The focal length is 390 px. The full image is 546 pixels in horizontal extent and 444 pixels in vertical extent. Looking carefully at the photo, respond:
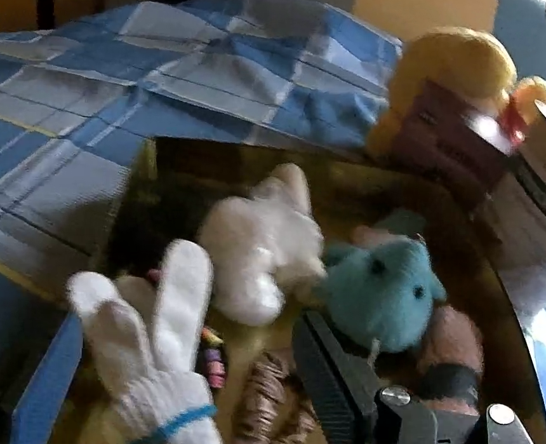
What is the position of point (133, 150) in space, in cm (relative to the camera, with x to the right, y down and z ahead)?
(-13.2, -6.9, 35.1)

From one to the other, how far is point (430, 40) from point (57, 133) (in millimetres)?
404

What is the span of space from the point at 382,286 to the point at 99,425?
0.17 m

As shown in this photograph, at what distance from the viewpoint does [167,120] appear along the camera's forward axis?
39.9cm

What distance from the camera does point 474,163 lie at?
31.1cm

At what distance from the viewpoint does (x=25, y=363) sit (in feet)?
0.24

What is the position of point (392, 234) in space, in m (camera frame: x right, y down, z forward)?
(0.096, 0.010, 0.303)

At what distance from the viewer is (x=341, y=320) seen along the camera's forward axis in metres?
0.23

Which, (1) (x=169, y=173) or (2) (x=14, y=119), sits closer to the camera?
(1) (x=169, y=173)

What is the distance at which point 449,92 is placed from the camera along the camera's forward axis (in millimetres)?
323

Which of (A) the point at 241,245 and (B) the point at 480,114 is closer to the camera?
(A) the point at 241,245

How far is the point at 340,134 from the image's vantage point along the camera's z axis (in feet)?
1.51

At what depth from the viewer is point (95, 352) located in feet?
0.52

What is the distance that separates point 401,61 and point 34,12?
1.01 metres

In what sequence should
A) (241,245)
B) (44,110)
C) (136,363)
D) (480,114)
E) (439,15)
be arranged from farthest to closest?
(439,15), (44,110), (480,114), (241,245), (136,363)

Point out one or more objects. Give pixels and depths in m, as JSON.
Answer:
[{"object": "scrunchie", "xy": [269, 411], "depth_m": 0.183}, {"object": "teal plush", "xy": [380, 303], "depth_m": 0.218}, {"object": "white glove", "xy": [164, 373], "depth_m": 0.158}]

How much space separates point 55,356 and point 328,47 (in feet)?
2.07

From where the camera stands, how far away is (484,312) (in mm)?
264
